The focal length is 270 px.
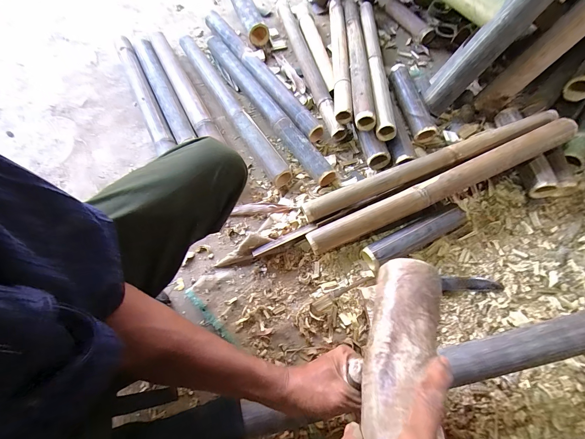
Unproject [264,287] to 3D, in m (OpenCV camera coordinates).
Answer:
(-0.062, 0.150, 0.601)

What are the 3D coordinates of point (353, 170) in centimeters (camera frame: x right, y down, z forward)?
(16.3, -13.1, 71.9)

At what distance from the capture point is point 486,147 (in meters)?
0.630

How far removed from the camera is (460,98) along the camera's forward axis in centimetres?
77.4

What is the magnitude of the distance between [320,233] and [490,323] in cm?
39.9

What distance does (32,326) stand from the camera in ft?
0.519

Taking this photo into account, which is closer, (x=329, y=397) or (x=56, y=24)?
(x=329, y=397)

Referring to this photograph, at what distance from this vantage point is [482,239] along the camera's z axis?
63.6 centimetres

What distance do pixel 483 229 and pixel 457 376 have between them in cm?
35.9

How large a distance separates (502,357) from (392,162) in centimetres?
44.0

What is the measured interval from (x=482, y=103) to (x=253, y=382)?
868 millimetres

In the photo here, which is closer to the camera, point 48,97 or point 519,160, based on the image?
point 519,160

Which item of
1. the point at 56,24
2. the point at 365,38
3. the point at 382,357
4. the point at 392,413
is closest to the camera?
the point at 392,413

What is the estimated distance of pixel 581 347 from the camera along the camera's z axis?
43.4 centimetres

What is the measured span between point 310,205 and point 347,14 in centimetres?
75.2

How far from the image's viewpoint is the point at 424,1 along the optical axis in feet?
3.152

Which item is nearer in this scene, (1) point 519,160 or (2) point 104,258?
(2) point 104,258

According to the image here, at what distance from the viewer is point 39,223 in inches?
9.05

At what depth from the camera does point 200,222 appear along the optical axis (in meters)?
0.428

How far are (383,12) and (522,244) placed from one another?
36.08 inches

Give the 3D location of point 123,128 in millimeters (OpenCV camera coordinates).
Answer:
(-490, -263, 786)

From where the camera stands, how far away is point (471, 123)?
756mm

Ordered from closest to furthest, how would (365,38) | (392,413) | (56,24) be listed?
(392,413), (365,38), (56,24)
